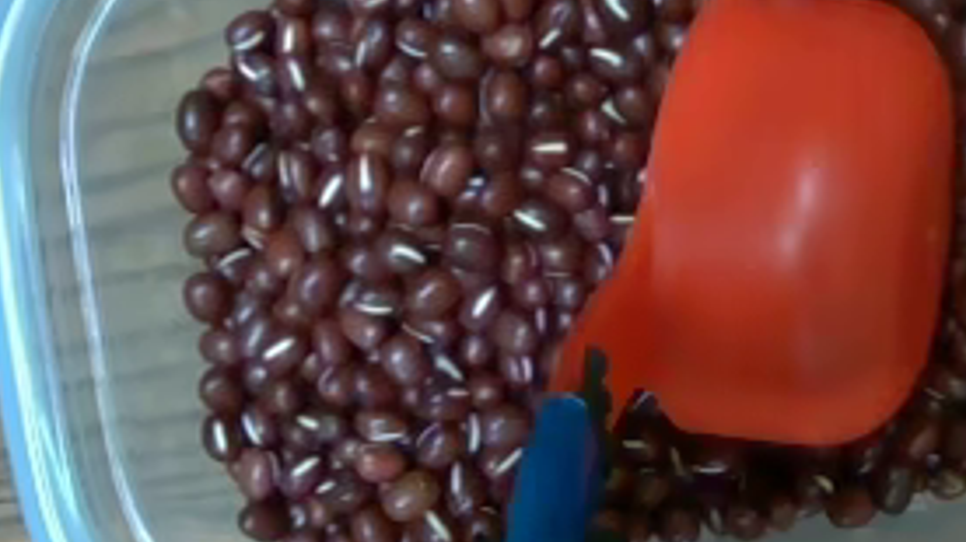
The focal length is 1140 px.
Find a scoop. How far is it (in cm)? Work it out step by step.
Location: (761, 312)
Edges: (649, 174), (944, 264)
Size in pixels = sqrt((944 - 649)^2 + (264 - 174)^2) = 308 px
Real size ≈ 3.9 cm
Depth = focal length * real size / size in pixels = 1140 * 3.9 / 308 = 14.4 cm
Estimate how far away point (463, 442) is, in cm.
15.4
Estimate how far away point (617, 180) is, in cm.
15.4
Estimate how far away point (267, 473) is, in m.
0.16
